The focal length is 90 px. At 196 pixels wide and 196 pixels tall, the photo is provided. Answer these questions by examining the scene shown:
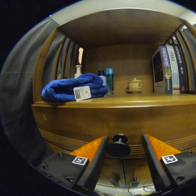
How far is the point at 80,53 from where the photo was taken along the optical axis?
1.671ft

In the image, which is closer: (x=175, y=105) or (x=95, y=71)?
(x=175, y=105)

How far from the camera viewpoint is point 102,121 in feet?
0.53

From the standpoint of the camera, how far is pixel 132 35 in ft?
1.17

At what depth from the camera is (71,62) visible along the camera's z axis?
1.429ft

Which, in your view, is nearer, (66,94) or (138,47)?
(66,94)

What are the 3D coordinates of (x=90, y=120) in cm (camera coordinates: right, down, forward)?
(-1.7, 5.0, 17.0)

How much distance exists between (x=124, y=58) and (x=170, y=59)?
296 mm

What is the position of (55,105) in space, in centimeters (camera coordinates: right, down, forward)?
(-10.8, 2.0, 20.1)

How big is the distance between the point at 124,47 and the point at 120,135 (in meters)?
0.58

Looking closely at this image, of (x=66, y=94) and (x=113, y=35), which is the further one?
(x=113, y=35)

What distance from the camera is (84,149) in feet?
0.33

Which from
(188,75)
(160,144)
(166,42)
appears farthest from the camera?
(166,42)

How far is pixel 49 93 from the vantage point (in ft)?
0.56

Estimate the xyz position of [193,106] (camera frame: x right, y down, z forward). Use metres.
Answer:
(0.185, 0.017, 0.099)

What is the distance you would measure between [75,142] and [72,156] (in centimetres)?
12.7

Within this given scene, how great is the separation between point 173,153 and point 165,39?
61.9 centimetres

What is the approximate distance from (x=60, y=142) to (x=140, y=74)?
0.53 m

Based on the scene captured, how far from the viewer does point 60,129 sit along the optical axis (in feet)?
0.66

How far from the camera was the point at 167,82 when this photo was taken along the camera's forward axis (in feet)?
0.84

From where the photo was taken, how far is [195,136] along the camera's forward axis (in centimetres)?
9.0

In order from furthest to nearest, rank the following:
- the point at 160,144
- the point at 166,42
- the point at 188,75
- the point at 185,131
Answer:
1. the point at 166,42
2. the point at 188,75
3. the point at 185,131
4. the point at 160,144

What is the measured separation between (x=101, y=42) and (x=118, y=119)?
0.55 metres
